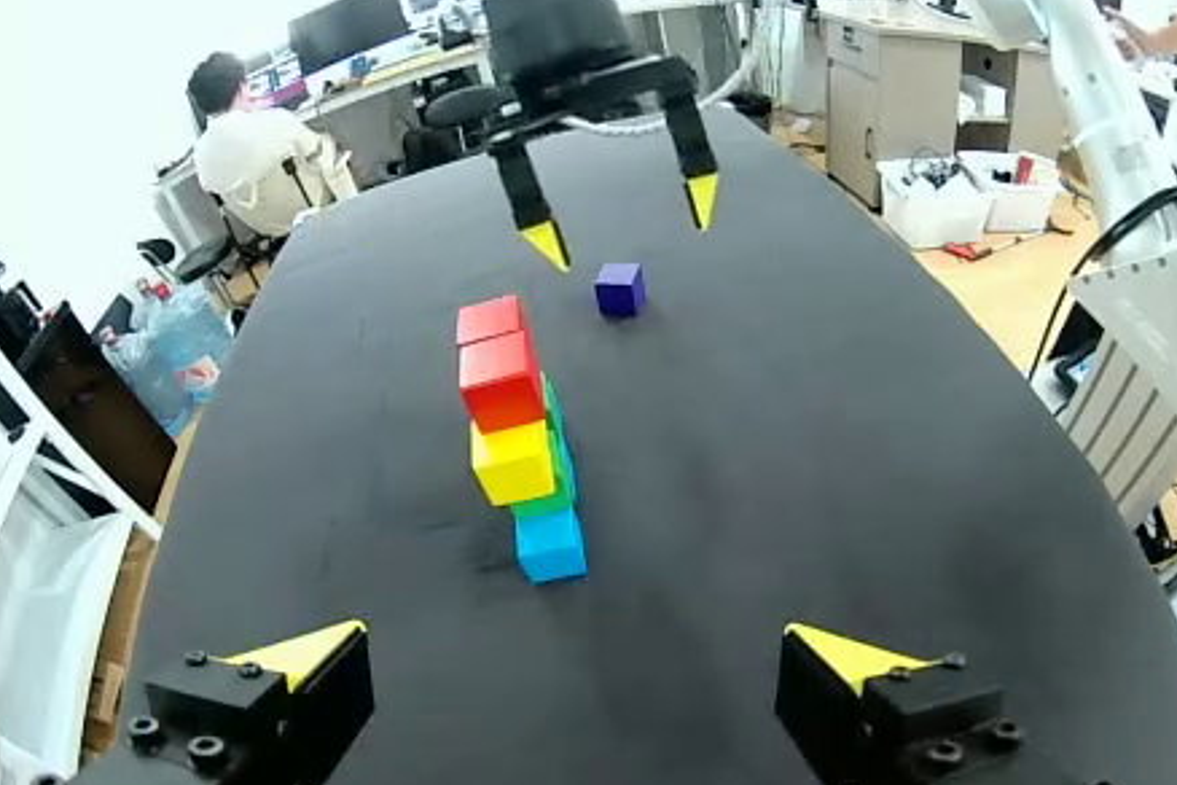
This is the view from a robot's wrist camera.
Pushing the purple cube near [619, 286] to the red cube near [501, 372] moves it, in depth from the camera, closer
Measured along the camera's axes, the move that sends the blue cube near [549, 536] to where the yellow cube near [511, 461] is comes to 0.01 m left, 0.04 m up and 0.04 m back.
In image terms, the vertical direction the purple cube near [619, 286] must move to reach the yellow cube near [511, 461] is down.
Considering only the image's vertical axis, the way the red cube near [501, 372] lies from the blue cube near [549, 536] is up.
